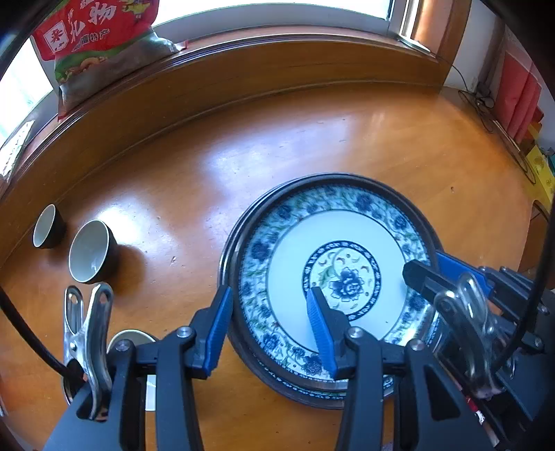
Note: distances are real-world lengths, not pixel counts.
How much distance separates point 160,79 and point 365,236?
0.248 m

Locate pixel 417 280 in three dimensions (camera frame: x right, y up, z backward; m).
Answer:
(0.088, -0.027, -0.107)

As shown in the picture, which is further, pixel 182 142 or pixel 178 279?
pixel 182 142

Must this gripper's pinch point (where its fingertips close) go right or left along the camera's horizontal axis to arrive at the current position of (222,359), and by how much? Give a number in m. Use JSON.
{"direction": "left", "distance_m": 0.034}

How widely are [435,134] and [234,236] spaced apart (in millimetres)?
318

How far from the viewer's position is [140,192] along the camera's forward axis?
0.594 feet

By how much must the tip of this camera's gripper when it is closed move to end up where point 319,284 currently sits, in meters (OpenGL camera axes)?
(0.030, 0.004, 0.000)

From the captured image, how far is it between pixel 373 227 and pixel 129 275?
19.6 centimetres

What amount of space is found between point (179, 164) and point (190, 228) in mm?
77

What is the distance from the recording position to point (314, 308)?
10.0 centimetres

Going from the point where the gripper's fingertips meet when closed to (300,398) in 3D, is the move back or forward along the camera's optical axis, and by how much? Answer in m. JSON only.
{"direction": "back", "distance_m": 0.036}

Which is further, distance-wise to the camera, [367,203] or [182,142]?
[182,142]

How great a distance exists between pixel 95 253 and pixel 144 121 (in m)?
0.155

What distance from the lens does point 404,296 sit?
0.124m

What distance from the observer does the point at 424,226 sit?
0.131 m

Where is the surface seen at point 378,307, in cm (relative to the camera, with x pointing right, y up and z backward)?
(7.0, -4.7, -12.3)

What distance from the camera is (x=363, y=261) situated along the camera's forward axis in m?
0.136

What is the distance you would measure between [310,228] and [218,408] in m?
0.144

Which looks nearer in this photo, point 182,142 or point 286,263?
point 286,263

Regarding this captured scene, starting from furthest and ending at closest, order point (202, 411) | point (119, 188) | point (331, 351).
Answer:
1. point (119, 188)
2. point (202, 411)
3. point (331, 351)

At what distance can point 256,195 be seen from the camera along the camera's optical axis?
0.574ft

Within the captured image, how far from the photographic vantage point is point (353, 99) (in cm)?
24.1

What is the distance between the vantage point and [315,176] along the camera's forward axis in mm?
149

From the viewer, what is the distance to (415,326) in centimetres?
11.0

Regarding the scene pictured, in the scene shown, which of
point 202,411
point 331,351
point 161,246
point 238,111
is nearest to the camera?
point 331,351

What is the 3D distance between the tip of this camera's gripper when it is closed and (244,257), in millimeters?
28

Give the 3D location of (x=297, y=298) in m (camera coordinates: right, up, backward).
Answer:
(0.015, -0.038, -0.128)
